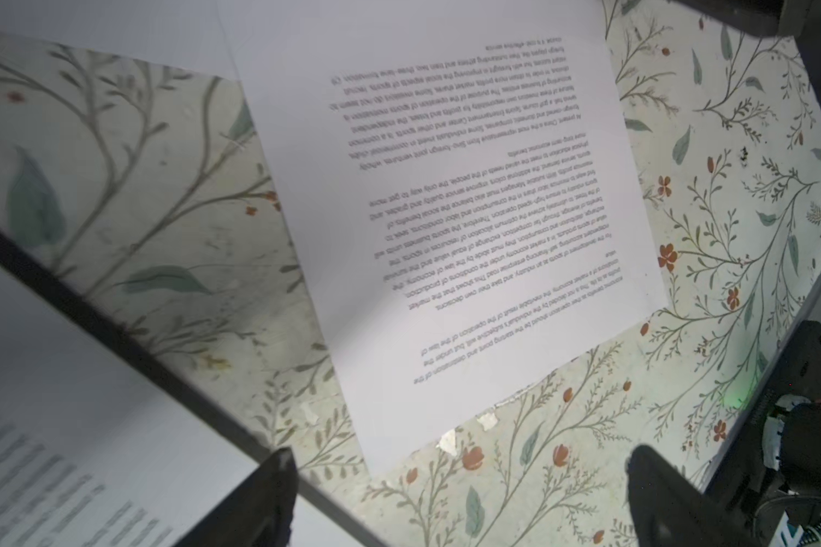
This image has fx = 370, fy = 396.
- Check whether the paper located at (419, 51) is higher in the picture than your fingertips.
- yes
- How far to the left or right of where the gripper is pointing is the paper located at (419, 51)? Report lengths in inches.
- left: 0.7 in
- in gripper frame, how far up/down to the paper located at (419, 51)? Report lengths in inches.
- up: 3.6 in
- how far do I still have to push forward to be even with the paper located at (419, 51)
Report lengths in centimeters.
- 15.0 cm
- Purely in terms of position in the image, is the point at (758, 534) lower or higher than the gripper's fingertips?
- lower
